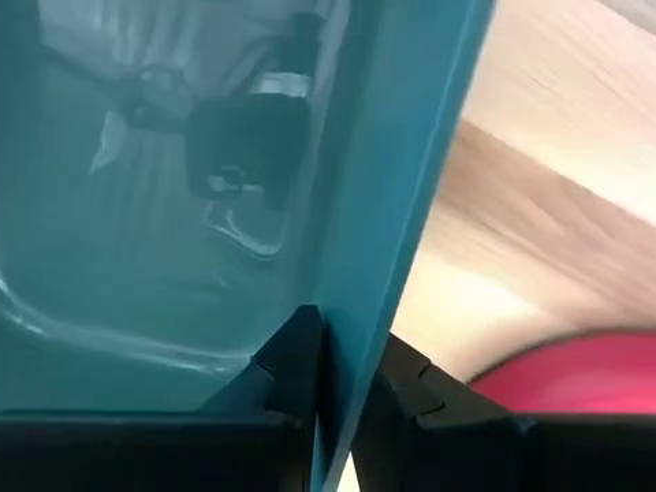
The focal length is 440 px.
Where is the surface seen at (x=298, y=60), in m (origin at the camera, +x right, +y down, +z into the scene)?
(-0.009, -0.052, 0.125)

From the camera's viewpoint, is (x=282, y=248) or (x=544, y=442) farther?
(x=282, y=248)

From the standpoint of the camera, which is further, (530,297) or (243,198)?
(530,297)

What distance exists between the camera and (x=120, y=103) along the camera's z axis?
12.8cm

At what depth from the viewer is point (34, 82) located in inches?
4.93

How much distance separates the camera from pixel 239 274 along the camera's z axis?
0.152 meters

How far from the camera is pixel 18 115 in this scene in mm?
129

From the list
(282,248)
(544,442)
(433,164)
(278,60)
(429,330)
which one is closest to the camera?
(544,442)

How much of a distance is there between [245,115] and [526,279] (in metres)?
0.111

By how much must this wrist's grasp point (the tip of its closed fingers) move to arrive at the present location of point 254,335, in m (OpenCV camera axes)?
(-0.028, 0.013, 0.052)

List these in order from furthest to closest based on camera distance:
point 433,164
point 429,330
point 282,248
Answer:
point 429,330 > point 282,248 > point 433,164

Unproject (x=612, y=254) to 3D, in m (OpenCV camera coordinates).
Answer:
(0.097, 0.003, 0.159)

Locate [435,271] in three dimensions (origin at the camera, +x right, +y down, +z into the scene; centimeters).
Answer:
(3.7, 0.9, 16.0)

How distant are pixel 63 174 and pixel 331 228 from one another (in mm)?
88

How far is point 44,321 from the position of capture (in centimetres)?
15.7

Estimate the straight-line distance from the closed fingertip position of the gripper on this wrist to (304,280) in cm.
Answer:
4.3

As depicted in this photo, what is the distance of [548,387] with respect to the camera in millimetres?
167

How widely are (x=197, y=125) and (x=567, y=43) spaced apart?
111 millimetres

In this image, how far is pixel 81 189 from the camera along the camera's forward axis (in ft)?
0.455

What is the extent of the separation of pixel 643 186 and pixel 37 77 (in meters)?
0.192

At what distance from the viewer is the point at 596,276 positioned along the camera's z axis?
16.2 centimetres

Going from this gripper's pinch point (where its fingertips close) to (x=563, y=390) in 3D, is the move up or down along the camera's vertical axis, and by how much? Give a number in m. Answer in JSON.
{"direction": "down", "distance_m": 0.032}

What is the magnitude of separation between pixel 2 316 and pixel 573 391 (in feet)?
0.687

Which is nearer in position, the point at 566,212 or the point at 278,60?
the point at 278,60

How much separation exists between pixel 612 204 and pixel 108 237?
0.554 ft

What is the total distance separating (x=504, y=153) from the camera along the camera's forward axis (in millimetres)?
145

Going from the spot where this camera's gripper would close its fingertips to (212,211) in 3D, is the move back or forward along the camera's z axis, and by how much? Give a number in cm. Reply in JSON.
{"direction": "forward", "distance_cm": 3.3}
